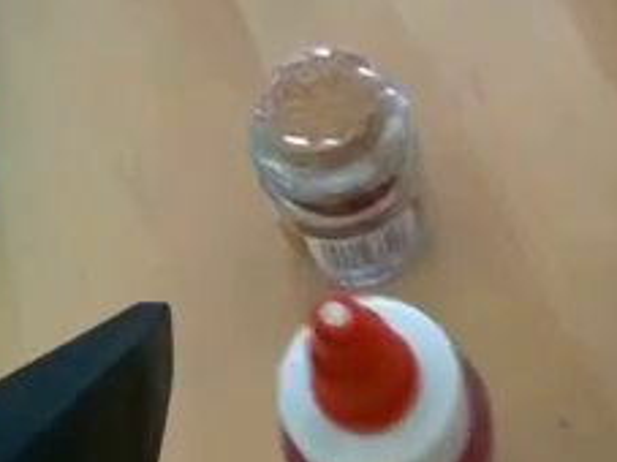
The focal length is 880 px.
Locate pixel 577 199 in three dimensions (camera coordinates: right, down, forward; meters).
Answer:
(0.074, -0.009, 0.239)

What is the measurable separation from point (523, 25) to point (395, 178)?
3.81 inches

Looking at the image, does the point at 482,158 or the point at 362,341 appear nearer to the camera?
the point at 362,341

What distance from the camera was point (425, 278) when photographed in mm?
237

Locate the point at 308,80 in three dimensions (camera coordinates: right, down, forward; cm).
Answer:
(0.0, -3.5, 20.3)

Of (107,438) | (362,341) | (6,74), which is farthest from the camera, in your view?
(6,74)

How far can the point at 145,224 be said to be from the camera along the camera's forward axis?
0.26 m

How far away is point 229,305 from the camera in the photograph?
9.65 inches

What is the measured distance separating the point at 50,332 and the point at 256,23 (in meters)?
0.12

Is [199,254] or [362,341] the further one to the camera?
[199,254]

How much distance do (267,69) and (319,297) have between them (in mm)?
84

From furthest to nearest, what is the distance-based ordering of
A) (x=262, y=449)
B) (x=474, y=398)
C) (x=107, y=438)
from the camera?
1. (x=262, y=449)
2. (x=474, y=398)
3. (x=107, y=438)

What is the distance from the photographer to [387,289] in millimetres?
238

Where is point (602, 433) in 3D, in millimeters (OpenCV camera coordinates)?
(69, 48, 208)

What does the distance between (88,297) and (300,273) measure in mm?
63

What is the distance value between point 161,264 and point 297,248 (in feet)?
0.13

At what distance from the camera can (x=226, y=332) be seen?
0.793ft

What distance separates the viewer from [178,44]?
0.30 m

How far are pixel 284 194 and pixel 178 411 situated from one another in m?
0.07

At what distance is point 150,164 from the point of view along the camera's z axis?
0.28 metres

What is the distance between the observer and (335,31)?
0.28 m

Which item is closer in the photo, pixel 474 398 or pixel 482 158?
pixel 474 398

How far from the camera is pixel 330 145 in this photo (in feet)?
0.64
